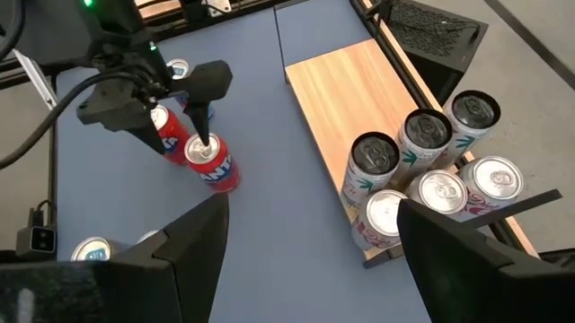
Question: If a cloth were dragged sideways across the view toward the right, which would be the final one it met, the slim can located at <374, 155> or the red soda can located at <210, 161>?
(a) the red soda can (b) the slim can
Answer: (b) the slim can

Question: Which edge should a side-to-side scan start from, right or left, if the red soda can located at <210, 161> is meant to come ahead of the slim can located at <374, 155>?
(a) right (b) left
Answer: (b) left

